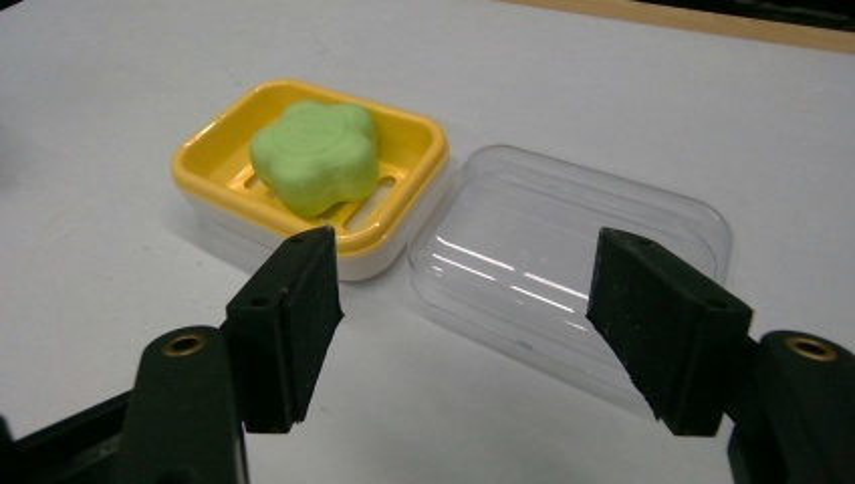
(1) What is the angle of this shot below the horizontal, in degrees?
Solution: 54 degrees
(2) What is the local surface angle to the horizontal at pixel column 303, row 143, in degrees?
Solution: 3 degrees
